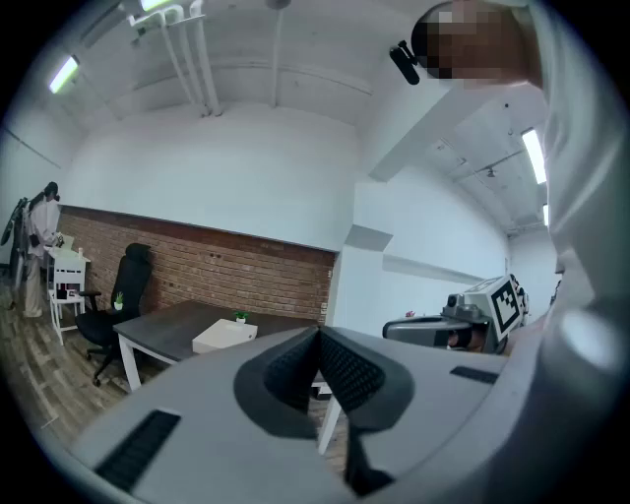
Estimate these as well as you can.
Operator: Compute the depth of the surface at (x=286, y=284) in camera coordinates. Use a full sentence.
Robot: Looking through the camera, the surface at (x=286, y=284) is about 1313 mm away.
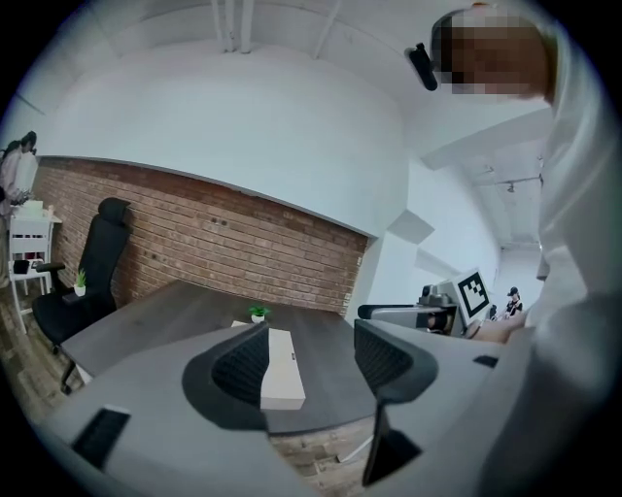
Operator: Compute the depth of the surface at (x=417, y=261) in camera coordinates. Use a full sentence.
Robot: Looking through the camera, the surface at (x=417, y=261) is about 1360 mm away.
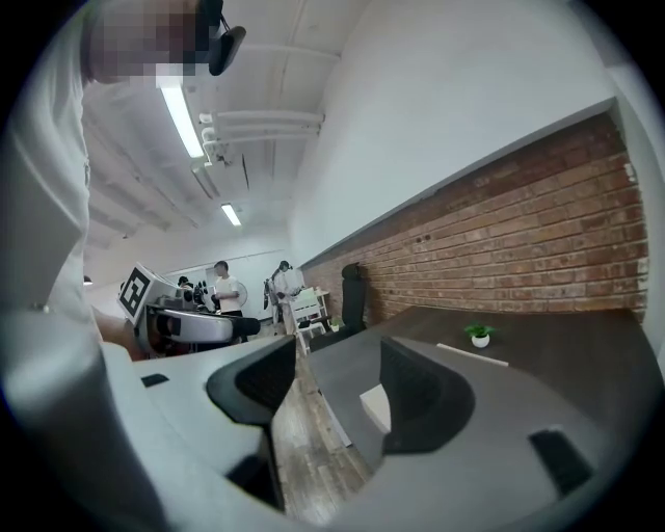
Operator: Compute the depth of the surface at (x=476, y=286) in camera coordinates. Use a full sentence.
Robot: Looking through the camera, the surface at (x=476, y=286) is about 636 mm away.
